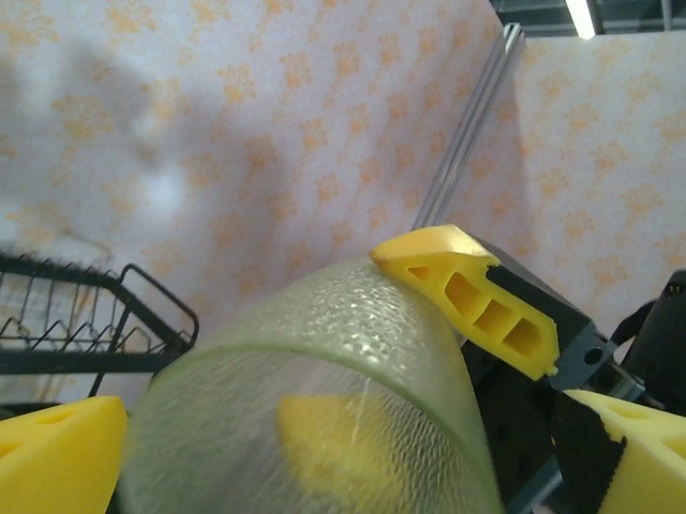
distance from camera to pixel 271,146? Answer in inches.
23.7 in.
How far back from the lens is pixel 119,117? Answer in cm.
46.3 cm.
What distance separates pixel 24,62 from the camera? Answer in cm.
39.5 cm.
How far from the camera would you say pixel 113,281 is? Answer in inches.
19.9 in.
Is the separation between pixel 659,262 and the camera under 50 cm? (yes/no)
No.
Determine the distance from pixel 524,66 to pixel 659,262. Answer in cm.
45.4 cm.
